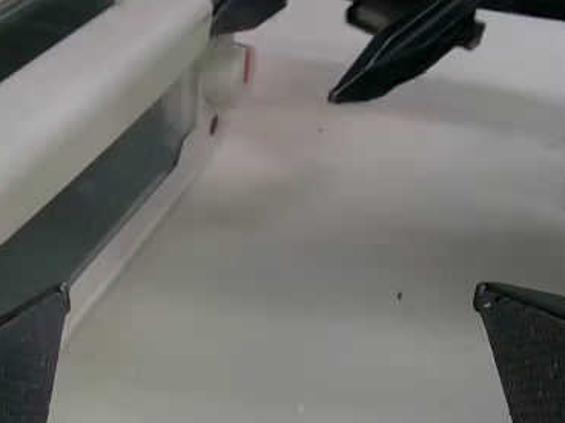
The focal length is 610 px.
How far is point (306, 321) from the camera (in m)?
0.319
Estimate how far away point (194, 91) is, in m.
0.324
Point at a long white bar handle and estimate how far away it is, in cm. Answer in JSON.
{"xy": [14, 147], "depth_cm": 16.7}
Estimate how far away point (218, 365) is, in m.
0.297
